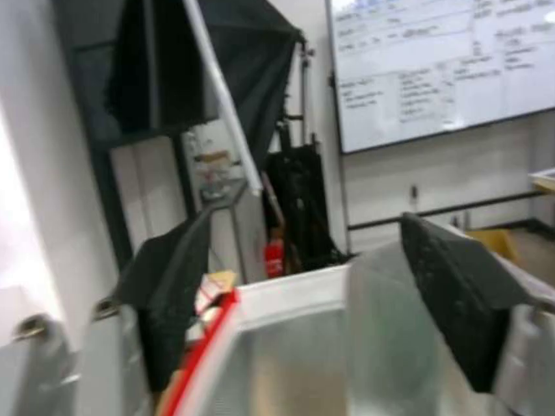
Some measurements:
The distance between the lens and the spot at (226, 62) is 108.9 cm.
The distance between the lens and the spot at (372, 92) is 220.5 cm.
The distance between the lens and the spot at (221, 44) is 107.7 cm.
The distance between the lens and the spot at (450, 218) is 261.0 cm.
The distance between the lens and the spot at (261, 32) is 113.9 cm.
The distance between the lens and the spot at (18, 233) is 65.5 cm.
